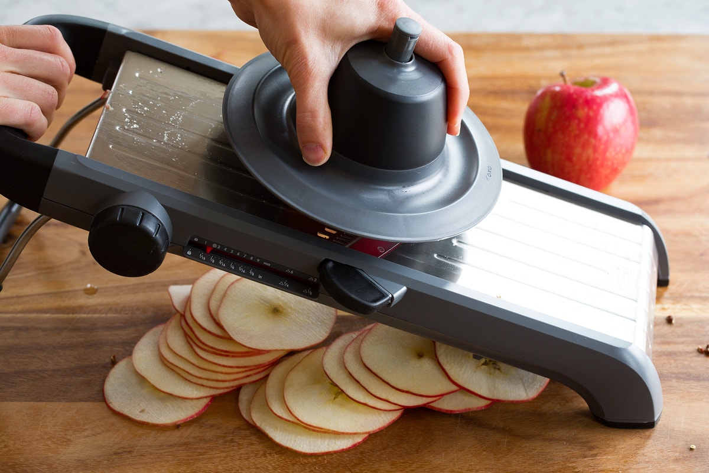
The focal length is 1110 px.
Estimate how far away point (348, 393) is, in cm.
65.7
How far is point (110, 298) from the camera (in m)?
0.718
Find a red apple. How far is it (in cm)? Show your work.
Pixel: (582, 130)
Endpoints: (525, 144), (636, 117)
Span in the image = √((636 − 525)² + (144 − 117)²) = 114 px
Real span ≈ 8.0 cm
Depth = focal length × real span ÷ span in the image = 1110 × 8.0 ÷ 114 = 77.9 cm
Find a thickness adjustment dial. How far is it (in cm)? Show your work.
Pixel: (130, 235)
Endpoints: (109, 270), (152, 196)
Span in the image = √((152 − 109)² + (270 − 196)²) = 86 px
Real span ≈ 4.5 cm
Depth = focal length × real span ÷ span in the image = 1110 × 4.5 ÷ 86 = 58.1 cm
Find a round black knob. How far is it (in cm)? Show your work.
Pixel: (389, 103)
Endpoints: (390, 169), (396, 21)
Span in the image = √((396 − 390)² + (169 − 21)²) = 148 px
Real span ≈ 7.8 cm
Depth = focal length × real span ÷ span in the image = 1110 × 7.8 ÷ 148 = 58.5 cm
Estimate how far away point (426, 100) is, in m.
0.582
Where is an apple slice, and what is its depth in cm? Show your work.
Pixel: (329, 401)
Endpoints: (286, 376), (380, 429)
Span in the image = √((380 − 286)² + (429 − 376)²) = 108 px
Real span ≈ 6.4 cm
Depth = focal length × real span ÷ span in the image = 1110 × 6.4 ÷ 108 = 65.8 cm
